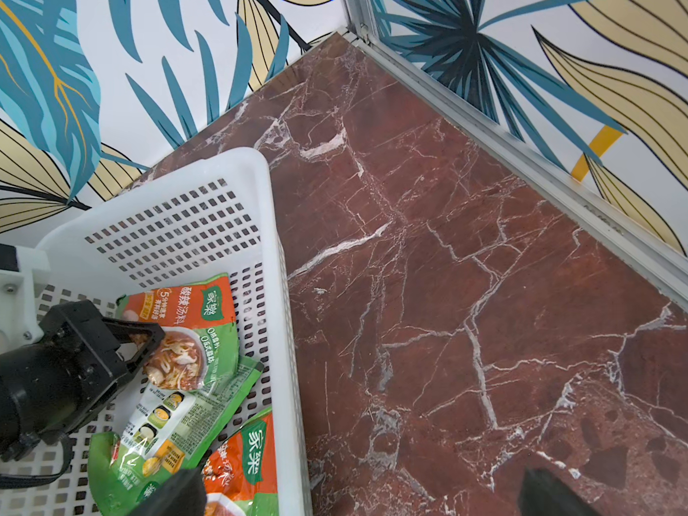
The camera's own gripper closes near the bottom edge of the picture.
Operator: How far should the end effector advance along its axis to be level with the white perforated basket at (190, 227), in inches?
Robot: 10.8in.
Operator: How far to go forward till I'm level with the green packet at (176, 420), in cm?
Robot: 16.7cm.
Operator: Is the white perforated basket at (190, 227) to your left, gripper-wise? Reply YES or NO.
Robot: YES.
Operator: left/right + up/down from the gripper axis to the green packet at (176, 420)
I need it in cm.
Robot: 17.2cm to the left; 15.0cm down.
